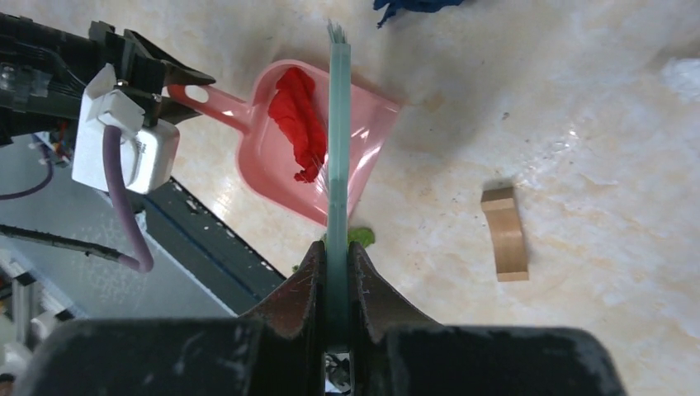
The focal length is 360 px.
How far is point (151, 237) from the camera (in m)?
0.523
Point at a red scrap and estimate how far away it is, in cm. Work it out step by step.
Position in the image: (290, 110)
Edges: (285, 72), (310, 181)
Span in pixels = √((310 − 285)² + (181 − 72)²) = 112 px
Real span ≈ 10.4 cm
Depth = focal length × real span ÷ span in pixels = 360 × 10.4 ÷ 112 = 33.4 cm
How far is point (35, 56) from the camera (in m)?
0.213
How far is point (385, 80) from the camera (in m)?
0.304
